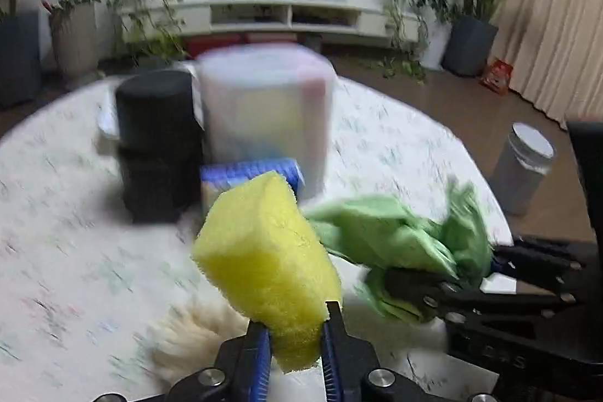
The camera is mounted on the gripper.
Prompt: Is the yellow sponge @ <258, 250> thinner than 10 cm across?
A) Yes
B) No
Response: A

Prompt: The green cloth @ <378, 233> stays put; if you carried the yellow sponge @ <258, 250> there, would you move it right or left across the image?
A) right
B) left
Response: A

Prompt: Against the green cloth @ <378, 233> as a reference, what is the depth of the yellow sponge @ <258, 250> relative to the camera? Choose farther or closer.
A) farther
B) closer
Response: B

